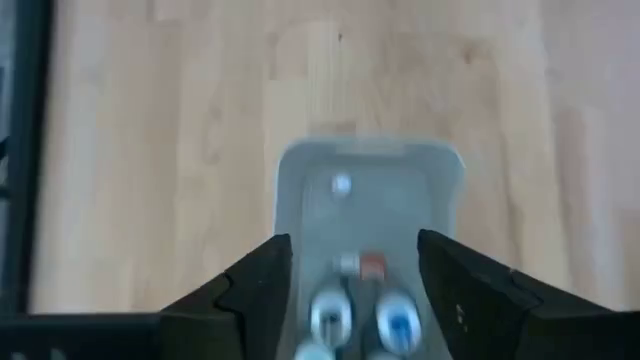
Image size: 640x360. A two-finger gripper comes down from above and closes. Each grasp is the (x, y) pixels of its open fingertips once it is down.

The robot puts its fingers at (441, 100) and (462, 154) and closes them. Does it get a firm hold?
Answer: No

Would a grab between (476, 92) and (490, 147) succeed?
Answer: No

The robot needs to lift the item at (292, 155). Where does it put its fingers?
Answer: [[356, 117], [371, 179]]

